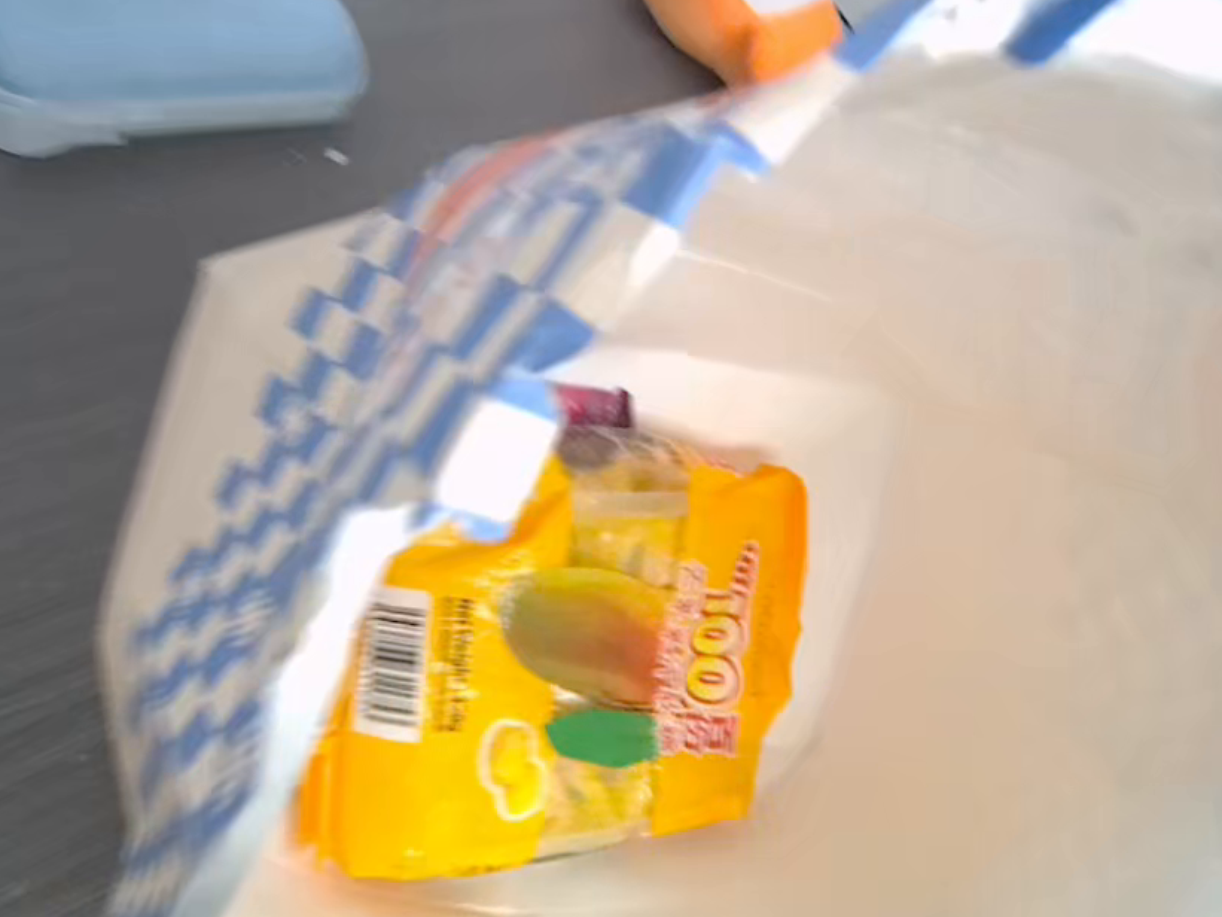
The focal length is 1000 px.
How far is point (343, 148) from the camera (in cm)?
51.9
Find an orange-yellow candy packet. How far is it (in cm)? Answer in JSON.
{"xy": [570, 679], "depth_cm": 31.1}
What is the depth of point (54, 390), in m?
0.411
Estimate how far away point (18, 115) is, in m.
0.428
